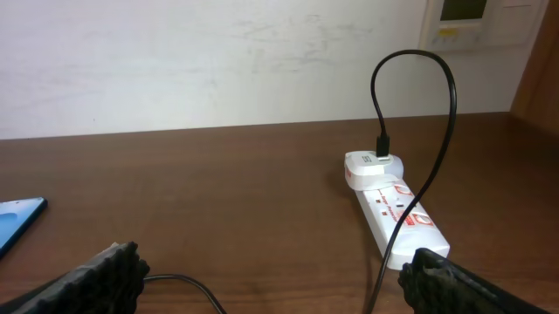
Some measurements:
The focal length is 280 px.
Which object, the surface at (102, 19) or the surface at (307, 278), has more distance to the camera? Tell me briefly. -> I think the surface at (102, 19).
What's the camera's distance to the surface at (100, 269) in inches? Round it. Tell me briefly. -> The depth is 3 in.
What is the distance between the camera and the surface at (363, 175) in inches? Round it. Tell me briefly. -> Looks like 14 in.
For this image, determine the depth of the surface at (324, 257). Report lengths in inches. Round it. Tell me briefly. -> 12 in, roughly.
